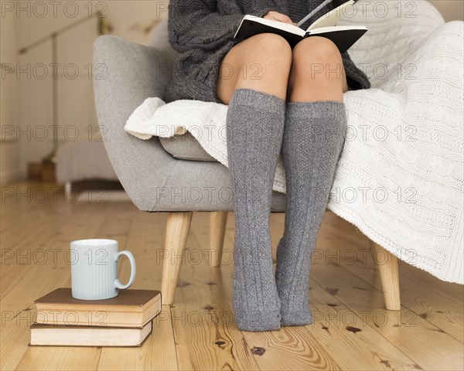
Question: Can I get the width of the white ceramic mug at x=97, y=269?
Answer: around 0.10 m

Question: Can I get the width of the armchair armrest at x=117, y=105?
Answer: around 0.13 m

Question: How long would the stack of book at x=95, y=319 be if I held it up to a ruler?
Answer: around 0.21 m

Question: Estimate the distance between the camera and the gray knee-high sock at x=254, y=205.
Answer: around 1.57 m

